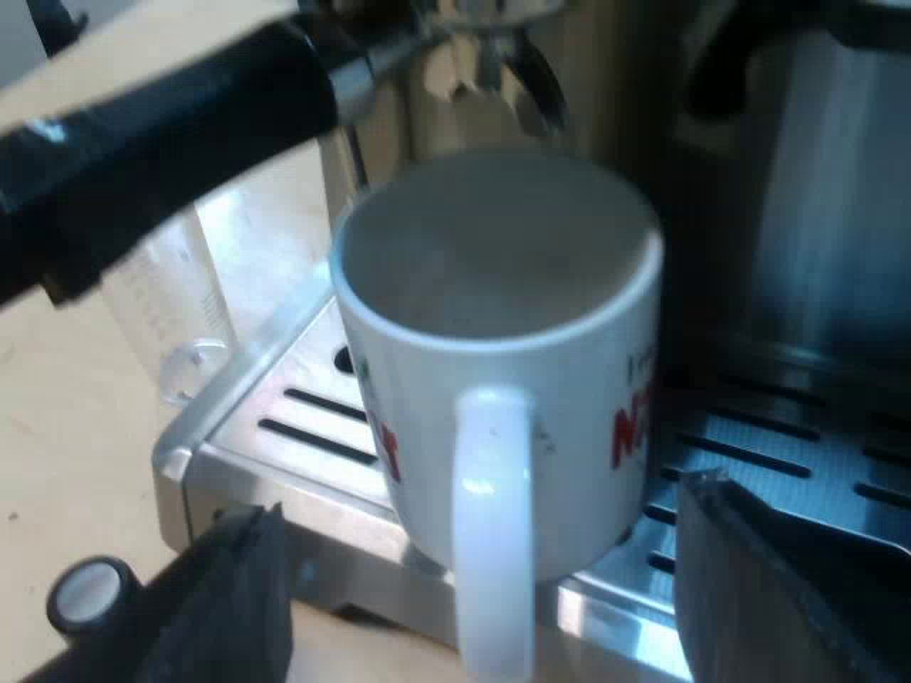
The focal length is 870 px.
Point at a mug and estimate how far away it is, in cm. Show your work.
Location: (498, 327)
Opposite edges: (470, 152), (575, 570)
Span in pixels = sqrt((575 - 470)^2 + (570 - 152)^2) = 431 px
Physical span: about 12.1 cm
Distance from the camera = focal length * physical span / span in pixels = 870 * 12.1 / 431 = 24.4 cm
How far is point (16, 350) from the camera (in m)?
0.430
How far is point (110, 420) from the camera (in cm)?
38.9
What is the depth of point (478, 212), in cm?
24.4
